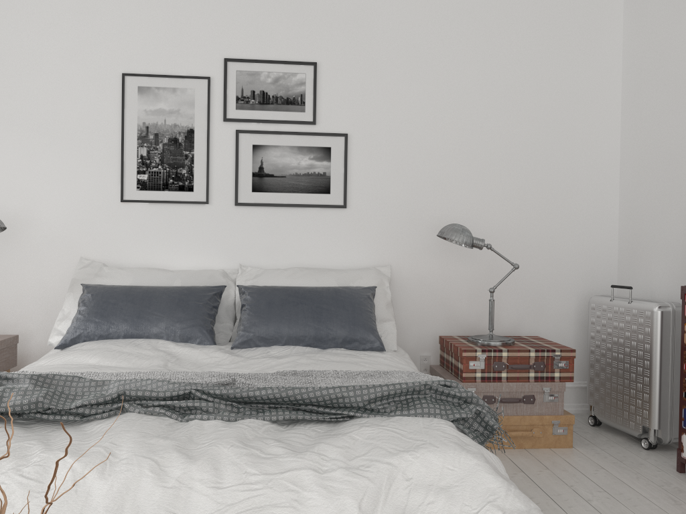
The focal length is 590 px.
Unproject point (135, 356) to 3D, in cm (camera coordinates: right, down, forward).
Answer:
(-100, 48, 287)

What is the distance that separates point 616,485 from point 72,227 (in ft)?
11.1

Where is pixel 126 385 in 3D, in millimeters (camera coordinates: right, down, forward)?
(-777, 462, 2130)

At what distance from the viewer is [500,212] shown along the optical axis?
13.1 feet

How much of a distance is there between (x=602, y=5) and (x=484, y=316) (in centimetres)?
226

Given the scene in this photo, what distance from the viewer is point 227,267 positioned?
3826 millimetres

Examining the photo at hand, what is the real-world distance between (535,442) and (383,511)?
200 cm

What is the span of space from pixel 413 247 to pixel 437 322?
0.53m

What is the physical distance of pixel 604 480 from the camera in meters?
2.85

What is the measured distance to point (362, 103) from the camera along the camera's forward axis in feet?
12.8

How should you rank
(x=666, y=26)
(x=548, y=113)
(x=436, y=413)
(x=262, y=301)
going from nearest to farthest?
(x=436, y=413) → (x=262, y=301) → (x=666, y=26) → (x=548, y=113)

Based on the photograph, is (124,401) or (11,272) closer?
(124,401)

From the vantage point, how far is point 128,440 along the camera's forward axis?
171 cm

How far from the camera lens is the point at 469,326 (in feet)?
13.1

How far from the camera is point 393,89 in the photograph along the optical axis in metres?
3.91

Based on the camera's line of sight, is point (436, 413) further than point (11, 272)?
No

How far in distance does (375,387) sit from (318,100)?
2382 millimetres

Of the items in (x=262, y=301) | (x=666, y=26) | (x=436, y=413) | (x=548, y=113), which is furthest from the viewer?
(x=548, y=113)

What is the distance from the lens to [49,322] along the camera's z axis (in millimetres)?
3729

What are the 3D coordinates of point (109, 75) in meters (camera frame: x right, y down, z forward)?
(-1.47, -1.15, 3.74)

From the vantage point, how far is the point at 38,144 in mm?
3706

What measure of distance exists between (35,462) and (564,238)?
3437 millimetres

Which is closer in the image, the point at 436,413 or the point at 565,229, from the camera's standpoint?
the point at 436,413
